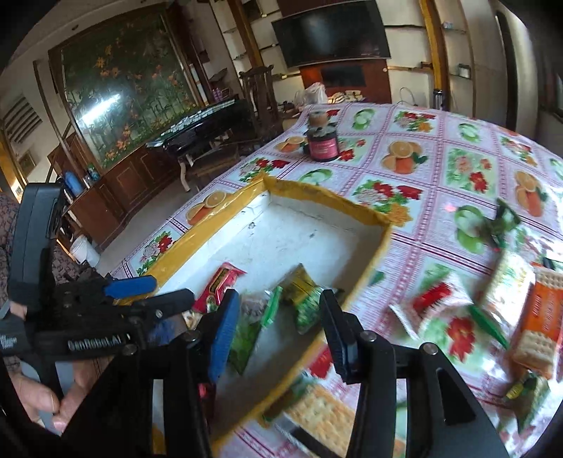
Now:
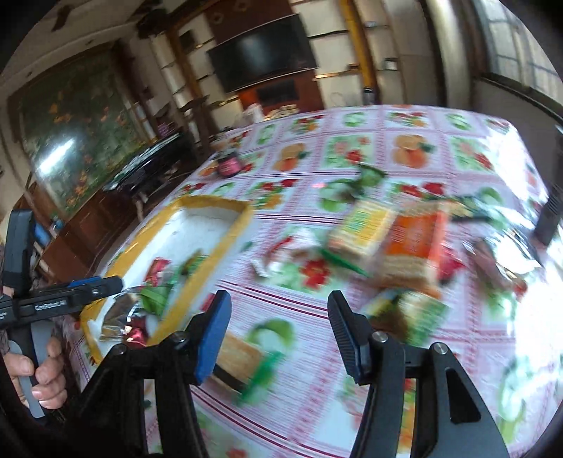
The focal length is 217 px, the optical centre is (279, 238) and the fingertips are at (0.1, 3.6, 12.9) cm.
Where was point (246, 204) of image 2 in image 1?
[381, 219]
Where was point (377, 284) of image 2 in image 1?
[509, 356]
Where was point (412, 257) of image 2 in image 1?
[545, 337]
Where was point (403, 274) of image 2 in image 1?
[536, 355]
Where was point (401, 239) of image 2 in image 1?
[537, 311]
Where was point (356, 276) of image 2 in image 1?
[495, 346]
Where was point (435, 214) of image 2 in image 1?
[562, 289]
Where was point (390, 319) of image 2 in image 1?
[520, 402]
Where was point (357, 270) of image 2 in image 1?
[502, 341]
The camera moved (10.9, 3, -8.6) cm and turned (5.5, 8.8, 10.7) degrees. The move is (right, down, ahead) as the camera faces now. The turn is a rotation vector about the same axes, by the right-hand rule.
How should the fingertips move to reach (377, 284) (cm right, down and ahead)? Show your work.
In image 1: (509, 356)
Lens distortion: too large to triangulate
Depth by eye: about 18.6 cm
Right of the camera: about 9.2 cm
Down from the camera: about 4.4 cm
Offset = (right, down, depth) - fingertips = (9.2, 4.4, 18.6) - (0.1, 3.6, 12.9) = (9.1, 0.8, 5.7) cm
Between the fingers? no
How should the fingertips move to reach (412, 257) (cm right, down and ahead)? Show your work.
In image 1: (545, 337)
Lens distortion: too large to triangulate
Depth by eye: about 16.3 cm
Right of the camera: about 11.6 cm
Down from the camera: about 1.7 cm
Offset = (right, down, depth) - fingertips = (11.6, 1.7, 16.3) - (0.1, 3.6, 12.9) = (11.5, -1.9, 3.4) cm
Between the fingers? no
